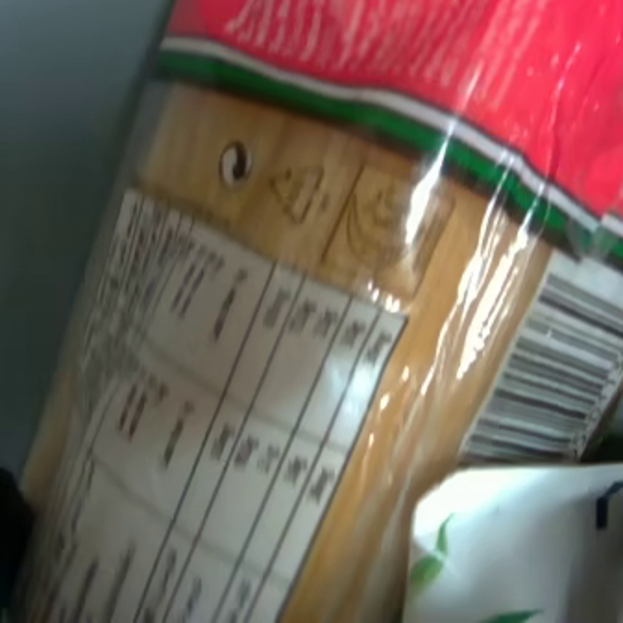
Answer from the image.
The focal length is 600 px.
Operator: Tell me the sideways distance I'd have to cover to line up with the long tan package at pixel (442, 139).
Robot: My estimate is 1.2 cm right.
